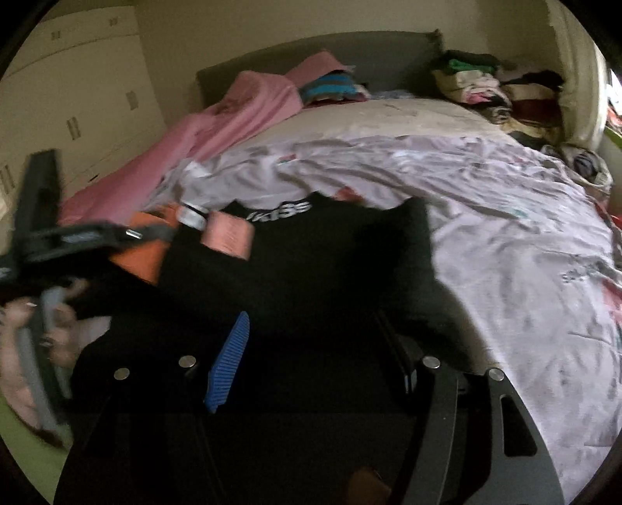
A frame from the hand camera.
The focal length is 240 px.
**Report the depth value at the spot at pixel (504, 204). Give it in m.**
0.277 m

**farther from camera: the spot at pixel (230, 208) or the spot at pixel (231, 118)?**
the spot at pixel (231, 118)

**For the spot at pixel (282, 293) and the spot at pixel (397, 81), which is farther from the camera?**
the spot at pixel (397, 81)

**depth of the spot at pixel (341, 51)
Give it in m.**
1.328 m

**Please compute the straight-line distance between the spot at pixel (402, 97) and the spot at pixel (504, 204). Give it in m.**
1.505 m

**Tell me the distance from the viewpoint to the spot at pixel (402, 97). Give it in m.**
1.318 m

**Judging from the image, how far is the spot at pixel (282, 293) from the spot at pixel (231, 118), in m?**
0.984 m

